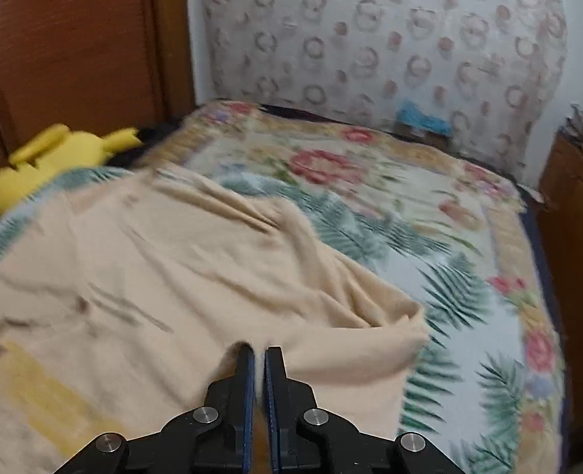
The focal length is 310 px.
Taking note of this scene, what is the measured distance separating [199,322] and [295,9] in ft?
6.552

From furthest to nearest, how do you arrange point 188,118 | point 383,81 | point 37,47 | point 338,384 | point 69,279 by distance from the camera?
point 383,81
point 188,118
point 37,47
point 69,279
point 338,384

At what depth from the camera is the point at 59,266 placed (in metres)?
0.246

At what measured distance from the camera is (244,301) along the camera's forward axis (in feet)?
0.767

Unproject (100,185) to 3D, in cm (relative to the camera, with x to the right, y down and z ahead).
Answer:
(-24.8, -7.5, 35.6)

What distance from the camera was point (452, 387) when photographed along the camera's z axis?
0.187m

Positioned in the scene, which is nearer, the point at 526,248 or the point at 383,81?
the point at 526,248

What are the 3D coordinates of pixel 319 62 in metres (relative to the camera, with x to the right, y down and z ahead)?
(0.197, -1.093, 1.742)

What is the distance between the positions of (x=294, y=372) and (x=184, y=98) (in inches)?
84.72

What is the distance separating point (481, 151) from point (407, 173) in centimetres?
103.5

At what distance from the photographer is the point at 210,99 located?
7.023 feet

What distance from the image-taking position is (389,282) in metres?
0.258

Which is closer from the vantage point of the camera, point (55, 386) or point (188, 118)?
point (55, 386)

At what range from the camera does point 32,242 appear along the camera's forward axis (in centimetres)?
26.6

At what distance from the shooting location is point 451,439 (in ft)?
0.517

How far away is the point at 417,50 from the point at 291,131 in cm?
102.8

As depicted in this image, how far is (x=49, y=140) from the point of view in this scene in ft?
2.089

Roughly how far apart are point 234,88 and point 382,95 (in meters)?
1.012

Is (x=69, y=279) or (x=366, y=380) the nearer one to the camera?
(x=366, y=380)

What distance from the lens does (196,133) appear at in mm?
1132

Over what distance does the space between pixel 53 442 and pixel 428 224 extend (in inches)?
34.94

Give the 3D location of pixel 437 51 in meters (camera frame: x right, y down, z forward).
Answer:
(0.859, -1.082, 1.438)

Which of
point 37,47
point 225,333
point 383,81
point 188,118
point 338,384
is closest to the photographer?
point 338,384
